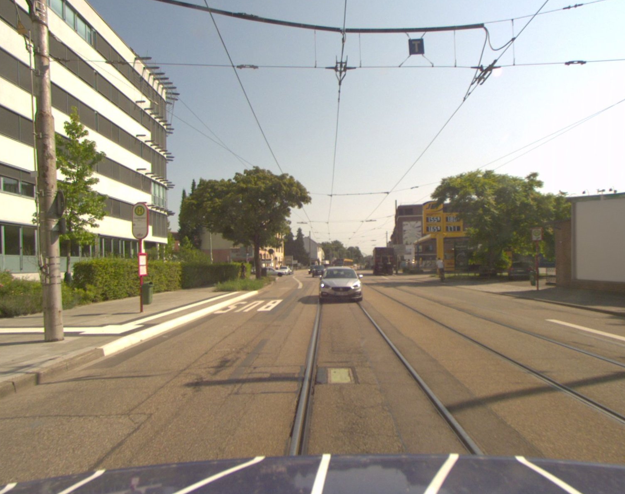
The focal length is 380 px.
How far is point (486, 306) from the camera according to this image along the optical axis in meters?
13.3

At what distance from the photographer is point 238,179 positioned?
29.5m

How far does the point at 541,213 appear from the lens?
30595mm

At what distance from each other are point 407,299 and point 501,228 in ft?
49.5

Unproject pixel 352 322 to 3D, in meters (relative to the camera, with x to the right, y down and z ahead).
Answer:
(1.16, 2.13, 10.49)

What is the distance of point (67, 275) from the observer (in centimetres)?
2553

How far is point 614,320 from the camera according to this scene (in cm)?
994

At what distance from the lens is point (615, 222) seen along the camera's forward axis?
1523cm

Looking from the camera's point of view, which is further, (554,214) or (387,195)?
(554,214)

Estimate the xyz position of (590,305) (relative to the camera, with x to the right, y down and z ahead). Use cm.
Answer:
(957, 201, 1241)

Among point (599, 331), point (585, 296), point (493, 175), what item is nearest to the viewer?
point (599, 331)

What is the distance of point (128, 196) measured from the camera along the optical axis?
110ft

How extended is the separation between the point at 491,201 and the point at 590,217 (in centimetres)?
1044

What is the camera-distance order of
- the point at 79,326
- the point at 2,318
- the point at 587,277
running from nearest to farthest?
1. the point at 79,326
2. the point at 2,318
3. the point at 587,277

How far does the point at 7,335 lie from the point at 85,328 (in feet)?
5.24

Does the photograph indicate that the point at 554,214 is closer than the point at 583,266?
No

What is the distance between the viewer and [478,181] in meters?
28.7

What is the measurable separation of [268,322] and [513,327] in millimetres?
6597

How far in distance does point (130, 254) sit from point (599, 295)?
34951 mm

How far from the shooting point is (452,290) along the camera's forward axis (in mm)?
20941

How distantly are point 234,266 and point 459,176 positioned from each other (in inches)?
870

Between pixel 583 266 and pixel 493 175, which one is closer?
pixel 583 266

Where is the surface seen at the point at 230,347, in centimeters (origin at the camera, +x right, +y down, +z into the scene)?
(-170, 212, 791)
